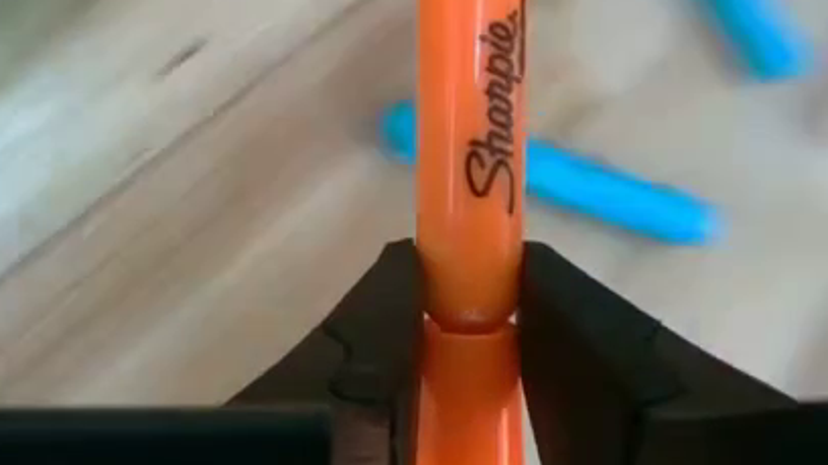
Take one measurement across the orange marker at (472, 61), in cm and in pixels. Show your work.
Physical size: about 1.5 cm
Opposite edges: (419, 61), (524, 61)
Size in pixels = 524 - 419 = 105 px
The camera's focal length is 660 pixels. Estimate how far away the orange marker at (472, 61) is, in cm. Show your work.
Distance from the camera = focal length * physical size / size in pixels = 660 * 1.5 / 105 = 9.4 cm
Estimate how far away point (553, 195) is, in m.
0.209
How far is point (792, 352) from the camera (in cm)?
25.8
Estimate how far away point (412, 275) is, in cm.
9.1
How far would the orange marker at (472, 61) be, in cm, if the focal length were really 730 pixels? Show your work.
Distance from the camera = focal length * physical size / size in pixels = 730 * 1.5 / 105 = 10.4 cm
